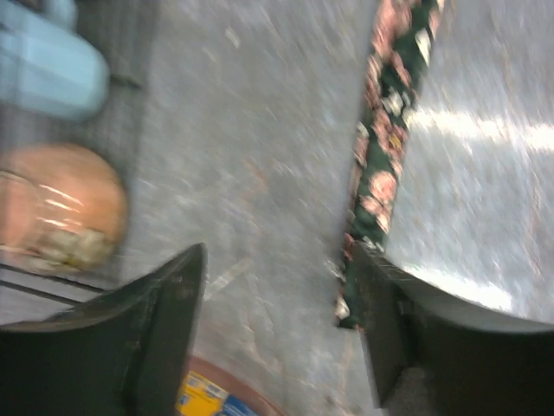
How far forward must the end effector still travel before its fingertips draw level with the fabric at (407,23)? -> 22.1 centimeters
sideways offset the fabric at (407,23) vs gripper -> right by 10.8 centimeters
